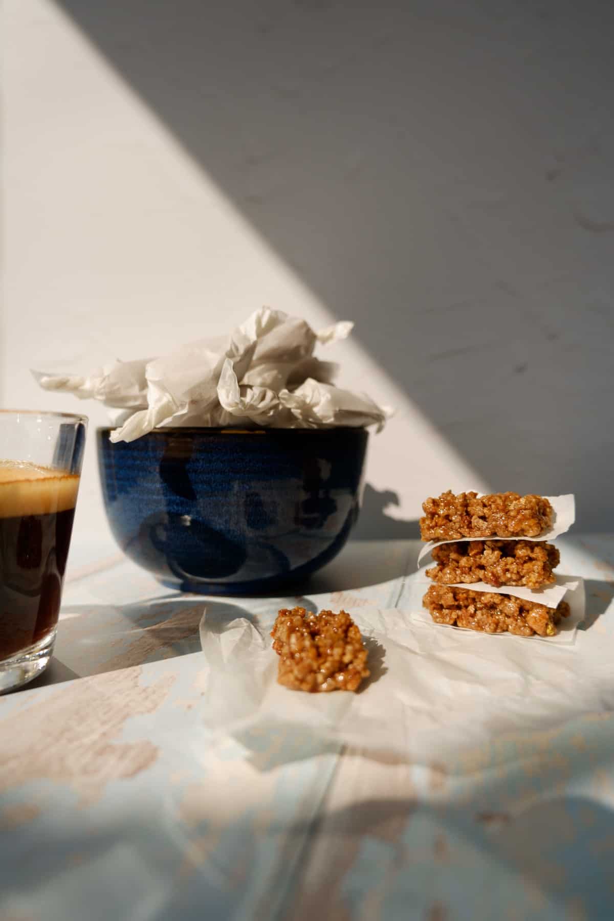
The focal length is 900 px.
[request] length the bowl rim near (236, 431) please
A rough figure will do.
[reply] approx. 15 cm
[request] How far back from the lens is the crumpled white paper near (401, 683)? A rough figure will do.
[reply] approx. 38 cm
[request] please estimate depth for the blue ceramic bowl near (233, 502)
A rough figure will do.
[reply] approx. 48 cm
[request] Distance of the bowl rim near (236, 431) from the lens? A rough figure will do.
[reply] approx. 48 cm
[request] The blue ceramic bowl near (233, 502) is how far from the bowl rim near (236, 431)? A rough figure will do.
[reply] approx. 4 cm
